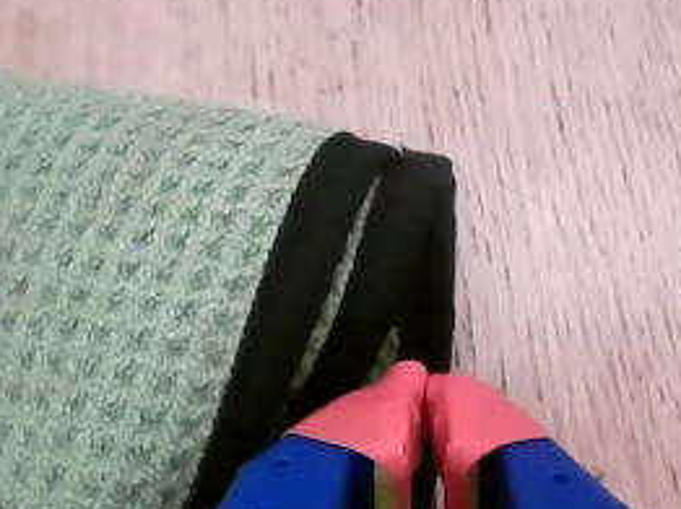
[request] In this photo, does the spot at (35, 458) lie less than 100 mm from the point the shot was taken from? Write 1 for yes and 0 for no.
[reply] 0
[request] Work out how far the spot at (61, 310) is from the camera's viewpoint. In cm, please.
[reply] around 19.7 cm
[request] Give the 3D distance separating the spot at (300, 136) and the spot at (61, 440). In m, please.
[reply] around 0.044 m
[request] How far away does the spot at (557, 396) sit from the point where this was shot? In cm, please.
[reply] around 24.0 cm
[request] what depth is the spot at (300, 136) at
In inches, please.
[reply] around 7.7 in
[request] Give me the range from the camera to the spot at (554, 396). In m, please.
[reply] around 0.240 m
